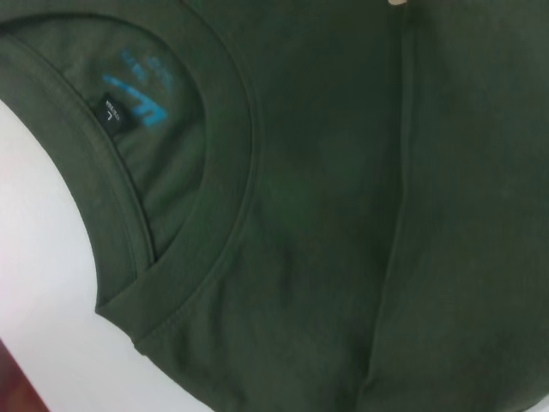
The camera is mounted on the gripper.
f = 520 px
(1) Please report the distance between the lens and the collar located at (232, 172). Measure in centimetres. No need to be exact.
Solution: 24
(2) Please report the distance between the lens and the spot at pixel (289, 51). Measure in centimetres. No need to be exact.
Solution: 24
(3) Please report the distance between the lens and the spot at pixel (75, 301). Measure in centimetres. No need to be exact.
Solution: 25
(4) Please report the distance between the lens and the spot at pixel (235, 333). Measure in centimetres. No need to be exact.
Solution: 24
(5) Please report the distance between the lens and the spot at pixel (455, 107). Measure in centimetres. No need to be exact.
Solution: 23
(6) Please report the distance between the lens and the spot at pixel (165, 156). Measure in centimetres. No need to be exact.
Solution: 24
